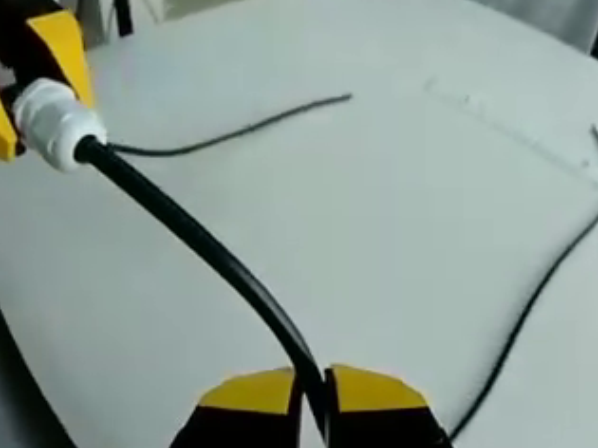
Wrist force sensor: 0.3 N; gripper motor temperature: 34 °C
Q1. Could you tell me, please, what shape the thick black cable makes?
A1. A gentle curve

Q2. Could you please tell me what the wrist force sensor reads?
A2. 0.3 N

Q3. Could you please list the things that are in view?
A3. A thick black cable, a white plastic fitting, thinner dark cables, black and yellow gripper parts and a pale tabletop are in view.

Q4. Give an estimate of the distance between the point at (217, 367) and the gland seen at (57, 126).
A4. 205 mm

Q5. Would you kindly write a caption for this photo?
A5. A gripper with yellow-tipped jaws holds a black cable above a pale table.

